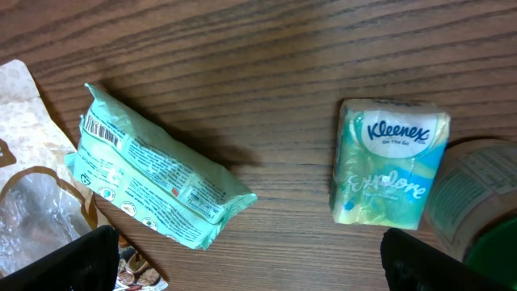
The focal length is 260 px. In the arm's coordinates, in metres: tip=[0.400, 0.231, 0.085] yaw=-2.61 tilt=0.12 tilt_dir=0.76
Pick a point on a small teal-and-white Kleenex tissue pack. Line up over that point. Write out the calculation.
Small teal-and-white Kleenex tissue pack: at (393, 132)
Going straight down, the gripper lands at: (272, 138)
Offset right in the picture ≈ 0.064 m
Offset up in the picture ≈ 0.019 m
Picture right, in the arm's axes = (cos(yaw), sin(yaw)) = (cos(-2.61), sin(-2.61)) = (-0.862, -0.507)
Picture up, in the arm's axes = (-sin(yaw), cos(yaw)) = (0.507, -0.862)
Move = offset right × picture right + offset up × picture up = 0.064 × (-0.862, -0.507) + 0.019 × (0.507, -0.862) = (-0.046, -0.049) m
New position = tip + move = (0.400, 0.231) + (-0.046, -0.049) = (0.354, 0.182) m
Length of the move = √((-0.046)² + (-0.049)²) = 0.067 m
Lined up to begin with (within 0.02 m)? 0.067 ≥ 0.02, so no
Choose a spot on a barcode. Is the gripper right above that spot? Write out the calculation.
Barcode: at (94, 126)
Going straight down, the gripper lands at: (272, 138)
Offset right in the picture ≈ -0.110 m
Offset up in the picture ≈ 0.011 m
Picture right, in the arm's axes = (cos(yaw), sin(yaw)) = (cos(-2.61), sin(-2.61)) = (-0.862, -0.507)
Picture up, in the arm's axes = (-sin(yaw), cos(yaw)) = (0.507, -0.862)
Move = offset right × picture right + offset up × picture up = -0.110 × (-0.862, -0.507) + 0.011 × (0.507, -0.862) = (0.100, 0.046) m
New position = tip + move = (0.400, 0.231) + (0.100, 0.046) = (0.500, 0.277) m
Length of the move = √(0.100² + 0.046²) = 0.110 m
Lined up (within 0.02 m)? 0.110 ≥ 0.02, so no
